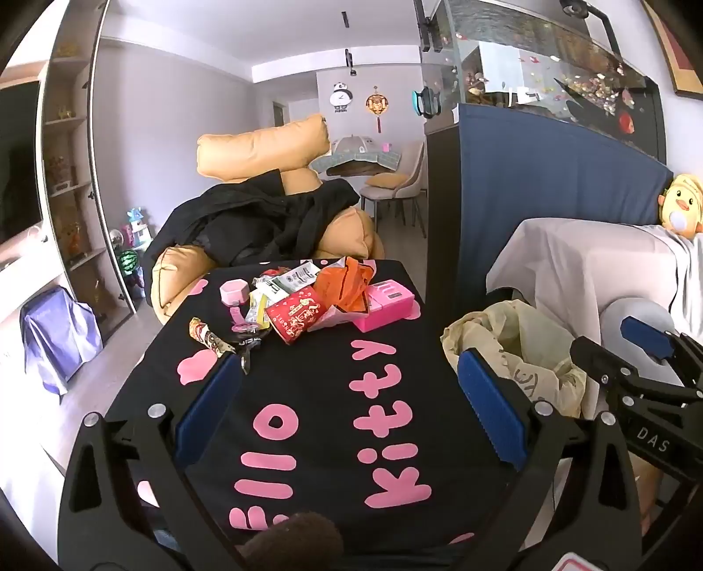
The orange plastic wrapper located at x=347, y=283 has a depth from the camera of 46.1cm.
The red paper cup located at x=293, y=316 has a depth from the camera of 40.0cm.
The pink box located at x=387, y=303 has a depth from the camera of 45.4cm.
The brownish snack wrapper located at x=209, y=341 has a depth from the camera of 37.0cm.
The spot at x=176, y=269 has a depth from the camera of 68.5cm.
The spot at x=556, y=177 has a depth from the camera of 49.5cm.
